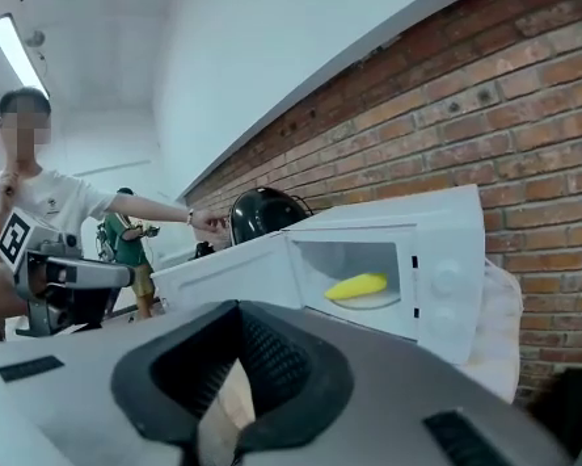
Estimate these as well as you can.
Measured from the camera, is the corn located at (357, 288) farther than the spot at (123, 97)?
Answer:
No
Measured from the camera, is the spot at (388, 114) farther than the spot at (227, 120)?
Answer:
No
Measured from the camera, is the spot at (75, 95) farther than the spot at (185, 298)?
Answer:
Yes
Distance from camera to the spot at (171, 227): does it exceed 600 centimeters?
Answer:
No
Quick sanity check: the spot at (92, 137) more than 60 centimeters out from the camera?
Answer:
Yes
